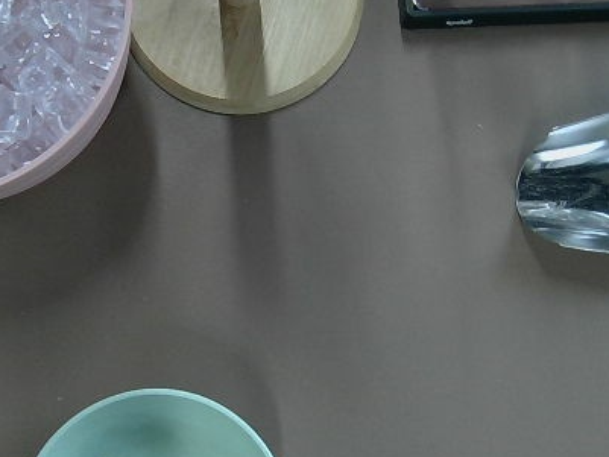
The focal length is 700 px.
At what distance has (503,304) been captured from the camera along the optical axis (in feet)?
1.396

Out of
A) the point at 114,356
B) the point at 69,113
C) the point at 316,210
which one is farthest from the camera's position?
the point at 316,210

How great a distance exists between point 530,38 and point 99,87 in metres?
0.270

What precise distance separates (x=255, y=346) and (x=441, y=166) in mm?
157

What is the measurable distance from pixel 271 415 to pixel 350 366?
2.14 inches

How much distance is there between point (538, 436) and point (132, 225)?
0.267 meters

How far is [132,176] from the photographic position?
42.2cm

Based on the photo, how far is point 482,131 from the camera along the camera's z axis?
0.446m

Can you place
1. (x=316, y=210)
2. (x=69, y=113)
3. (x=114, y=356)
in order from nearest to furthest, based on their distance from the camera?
(x=69, y=113)
(x=114, y=356)
(x=316, y=210)

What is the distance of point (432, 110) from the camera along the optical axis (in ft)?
1.463

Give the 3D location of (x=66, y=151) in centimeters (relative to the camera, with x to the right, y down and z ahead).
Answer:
(-11.5, -3.7, 33.3)

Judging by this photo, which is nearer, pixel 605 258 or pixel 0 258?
pixel 0 258

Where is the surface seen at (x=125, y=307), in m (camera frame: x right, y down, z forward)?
(-0.106, 0.047, 0.407)

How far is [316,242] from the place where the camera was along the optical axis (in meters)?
0.424

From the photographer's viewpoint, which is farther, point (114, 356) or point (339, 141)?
point (339, 141)

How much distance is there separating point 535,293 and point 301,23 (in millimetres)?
214

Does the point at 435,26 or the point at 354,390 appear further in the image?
the point at 435,26

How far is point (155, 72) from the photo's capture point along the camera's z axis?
0.427 meters

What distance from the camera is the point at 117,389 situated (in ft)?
1.307

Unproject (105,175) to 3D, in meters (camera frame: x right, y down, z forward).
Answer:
(-0.120, -0.032, 0.420)

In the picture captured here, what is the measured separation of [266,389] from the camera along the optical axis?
40.5cm

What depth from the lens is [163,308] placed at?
1.340ft

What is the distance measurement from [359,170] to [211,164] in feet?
0.294
